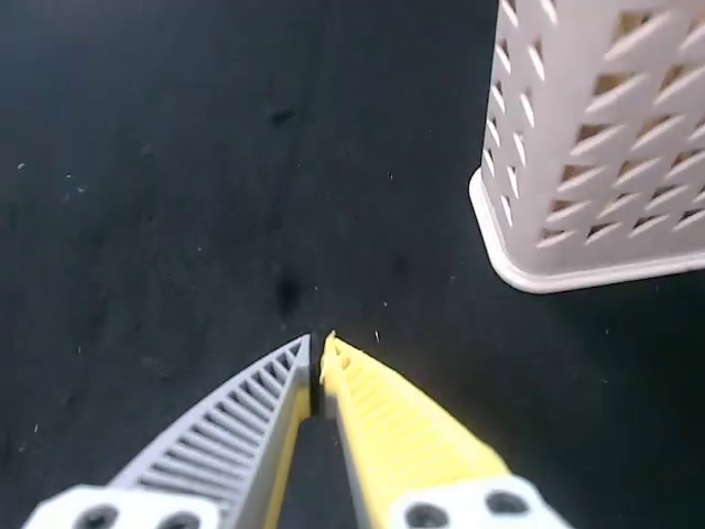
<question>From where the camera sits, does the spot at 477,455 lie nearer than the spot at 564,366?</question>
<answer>Yes</answer>
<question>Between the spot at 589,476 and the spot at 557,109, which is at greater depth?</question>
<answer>spot at 589,476</answer>
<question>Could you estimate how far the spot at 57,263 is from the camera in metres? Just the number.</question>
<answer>0.239</answer>
